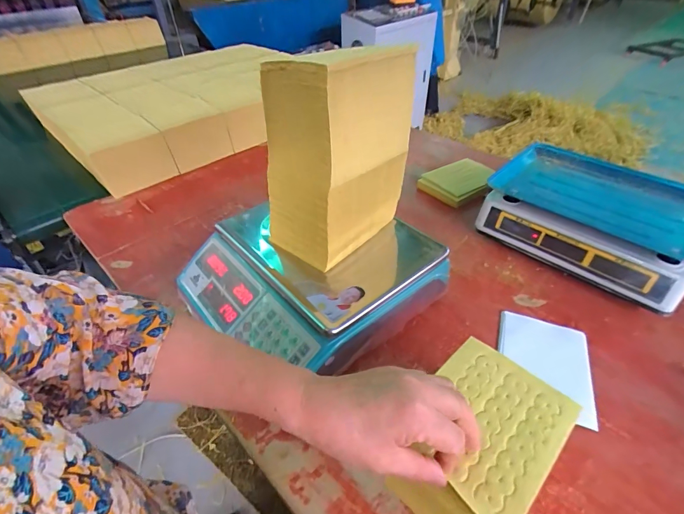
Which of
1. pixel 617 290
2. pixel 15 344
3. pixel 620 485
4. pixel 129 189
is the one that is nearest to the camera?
pixel 15 344

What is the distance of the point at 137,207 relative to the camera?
80.3cm

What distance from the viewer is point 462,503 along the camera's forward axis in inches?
11.01

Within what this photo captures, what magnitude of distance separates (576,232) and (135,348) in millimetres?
635

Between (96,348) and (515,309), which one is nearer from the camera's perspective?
(96,348)

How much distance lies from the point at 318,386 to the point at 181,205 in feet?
2.17

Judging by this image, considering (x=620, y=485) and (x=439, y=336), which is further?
(x=439, y=336)

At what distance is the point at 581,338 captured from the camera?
20.73 inches

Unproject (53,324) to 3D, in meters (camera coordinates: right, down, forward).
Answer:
(-0.211, 0.050, 0.269)

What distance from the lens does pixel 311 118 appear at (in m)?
0.42

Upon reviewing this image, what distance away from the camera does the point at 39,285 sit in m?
0.27

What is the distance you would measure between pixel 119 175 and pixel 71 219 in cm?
13.5

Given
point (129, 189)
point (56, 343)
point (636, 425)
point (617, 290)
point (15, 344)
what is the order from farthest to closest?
point (129, 189) → point (617, 290) → point (636, 425) → point (56, 343) → point (15, 344)

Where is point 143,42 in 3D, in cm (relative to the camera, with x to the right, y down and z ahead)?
(-91.5, -98.5, 169.3)

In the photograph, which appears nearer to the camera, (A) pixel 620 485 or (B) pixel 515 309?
(A) pixel 620 485

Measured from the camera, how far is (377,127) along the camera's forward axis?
1.560 feet

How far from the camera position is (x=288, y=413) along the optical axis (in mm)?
272

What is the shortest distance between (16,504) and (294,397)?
0.514ft

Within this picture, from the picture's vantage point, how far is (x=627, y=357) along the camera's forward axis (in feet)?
1.68

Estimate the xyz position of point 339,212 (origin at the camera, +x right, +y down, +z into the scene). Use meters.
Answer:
(-0.003, -0.058, 0.474)

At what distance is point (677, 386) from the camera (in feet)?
1.57

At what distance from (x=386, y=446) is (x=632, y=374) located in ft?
1.39

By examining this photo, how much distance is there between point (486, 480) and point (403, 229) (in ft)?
1.22
